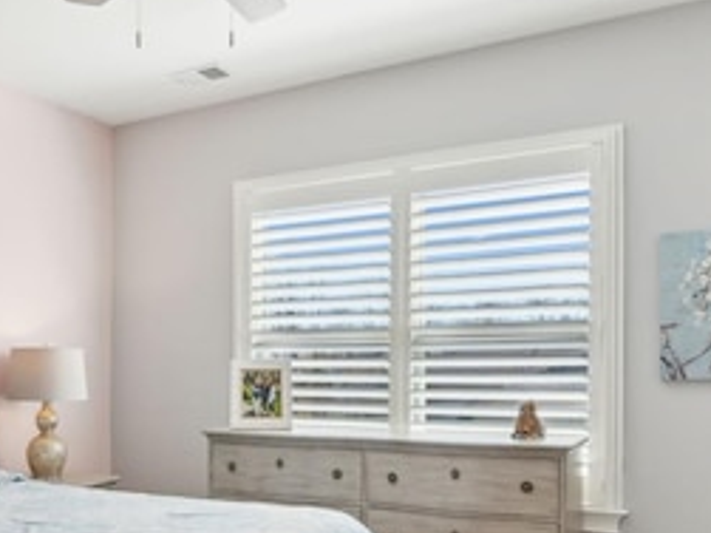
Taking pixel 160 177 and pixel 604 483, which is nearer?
pixel 604 483

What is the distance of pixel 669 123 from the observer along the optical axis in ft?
12.4

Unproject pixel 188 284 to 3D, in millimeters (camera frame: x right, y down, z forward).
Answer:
(-930, 109, 4755)

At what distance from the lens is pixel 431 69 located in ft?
14.0

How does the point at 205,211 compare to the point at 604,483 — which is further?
the point at 205,211

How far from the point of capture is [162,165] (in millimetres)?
4923

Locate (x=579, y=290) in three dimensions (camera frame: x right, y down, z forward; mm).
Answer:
(923, 121, 3851)

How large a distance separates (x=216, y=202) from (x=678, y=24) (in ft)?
7.53

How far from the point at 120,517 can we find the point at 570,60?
2.69 m

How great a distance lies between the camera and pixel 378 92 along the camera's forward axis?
14.4ft

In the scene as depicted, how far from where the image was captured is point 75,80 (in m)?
4.35

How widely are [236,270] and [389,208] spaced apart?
0.89 meters

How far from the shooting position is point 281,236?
4.56 meters

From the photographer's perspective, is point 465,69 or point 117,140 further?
point 117,140

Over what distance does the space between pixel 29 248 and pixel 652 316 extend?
2974 millimetres

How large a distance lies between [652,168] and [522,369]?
96 cm

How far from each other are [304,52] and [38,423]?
2.15m

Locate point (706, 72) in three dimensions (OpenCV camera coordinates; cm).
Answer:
(135, -73, 376)

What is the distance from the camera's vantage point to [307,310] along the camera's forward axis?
4.46m

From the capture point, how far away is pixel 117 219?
501 cm

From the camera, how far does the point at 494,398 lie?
3.94m
